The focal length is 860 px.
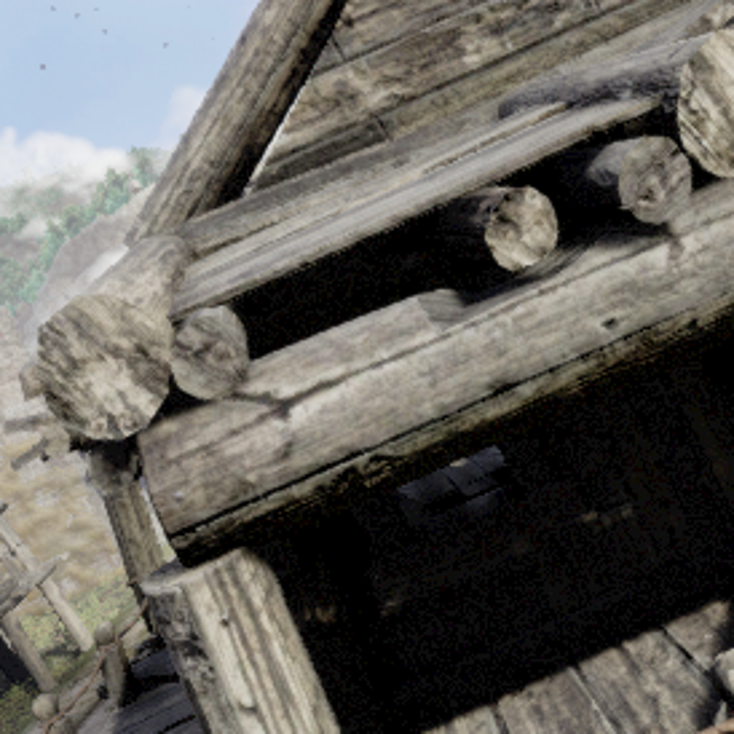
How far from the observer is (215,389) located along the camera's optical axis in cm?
280

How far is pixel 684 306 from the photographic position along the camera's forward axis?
278 cm

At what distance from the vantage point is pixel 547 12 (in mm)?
5319

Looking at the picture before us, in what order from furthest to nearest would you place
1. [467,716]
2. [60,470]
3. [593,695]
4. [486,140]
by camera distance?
1. [60,470]
2. [467,716]
3. [593,695]
4. [486,140]

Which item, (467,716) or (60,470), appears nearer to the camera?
(467,716)

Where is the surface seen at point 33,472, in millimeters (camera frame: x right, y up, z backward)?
(-12550, -4146, -33126)

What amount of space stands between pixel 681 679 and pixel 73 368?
322 cm

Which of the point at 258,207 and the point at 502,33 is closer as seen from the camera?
the point at 258,207

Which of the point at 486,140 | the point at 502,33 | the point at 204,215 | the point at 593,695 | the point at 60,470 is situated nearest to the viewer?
the point at 486,140

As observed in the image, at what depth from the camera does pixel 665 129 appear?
9.62 ft

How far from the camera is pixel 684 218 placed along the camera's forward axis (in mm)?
2842

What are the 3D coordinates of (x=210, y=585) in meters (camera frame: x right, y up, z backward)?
(-0.50, -0.71, -2.74)

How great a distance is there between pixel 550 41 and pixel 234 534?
3.89 metres

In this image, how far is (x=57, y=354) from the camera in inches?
108

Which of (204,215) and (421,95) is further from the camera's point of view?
(421,95)

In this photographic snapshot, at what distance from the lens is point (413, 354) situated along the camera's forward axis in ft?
9.09

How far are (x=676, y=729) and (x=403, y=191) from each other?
106 inches

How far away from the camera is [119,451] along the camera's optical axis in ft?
31.8

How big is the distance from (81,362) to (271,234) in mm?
1424

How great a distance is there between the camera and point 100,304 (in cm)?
274

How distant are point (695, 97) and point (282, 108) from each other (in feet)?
9.82

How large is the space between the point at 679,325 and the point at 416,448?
960 millimetres

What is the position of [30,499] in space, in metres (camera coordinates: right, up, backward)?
(-12.63, -5.15, -32.97)
